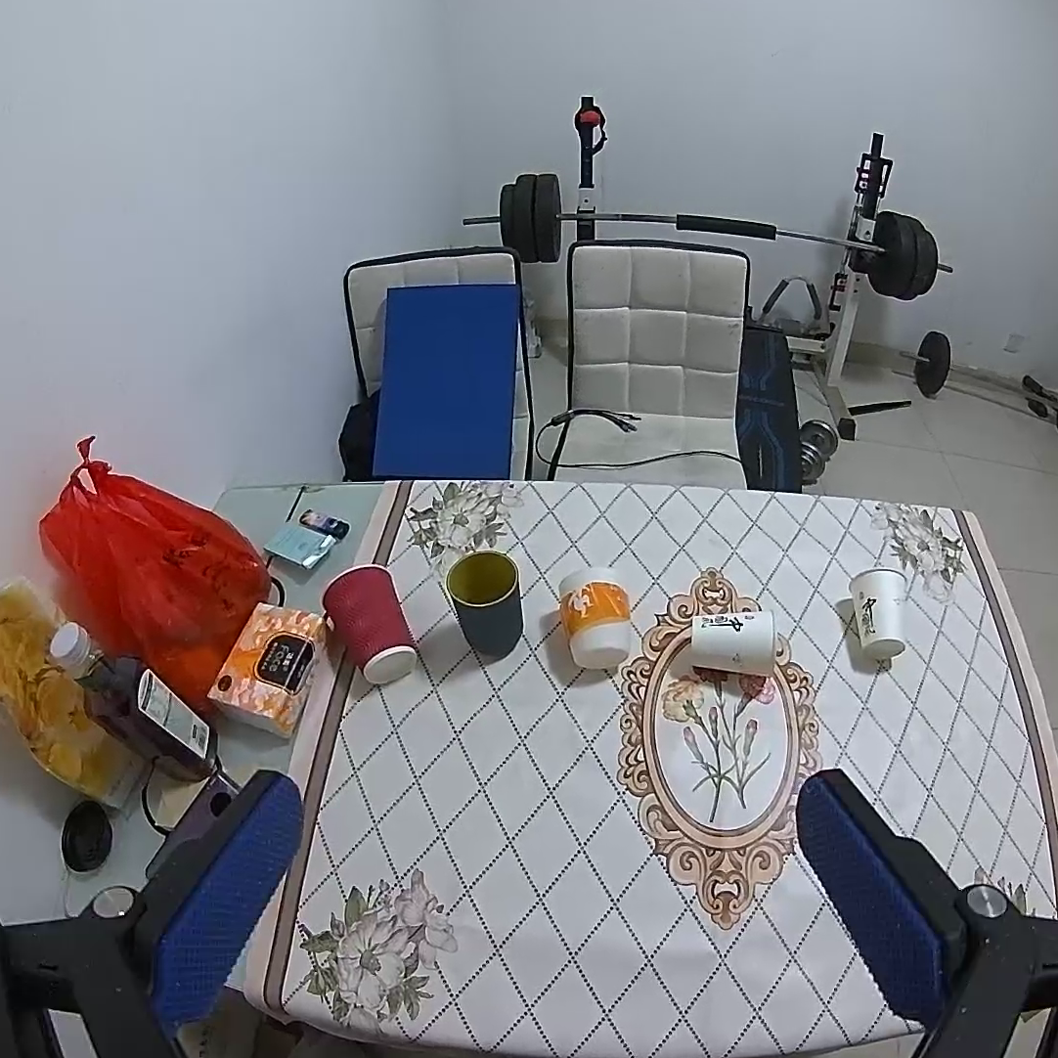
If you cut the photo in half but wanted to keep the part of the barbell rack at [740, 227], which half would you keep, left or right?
right
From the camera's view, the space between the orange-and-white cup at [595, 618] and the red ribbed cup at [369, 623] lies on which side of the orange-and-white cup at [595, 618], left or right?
left
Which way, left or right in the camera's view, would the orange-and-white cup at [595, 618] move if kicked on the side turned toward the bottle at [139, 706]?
right
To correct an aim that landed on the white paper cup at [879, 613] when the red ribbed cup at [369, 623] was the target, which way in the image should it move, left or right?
left
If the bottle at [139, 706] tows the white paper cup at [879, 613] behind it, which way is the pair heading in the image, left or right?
left
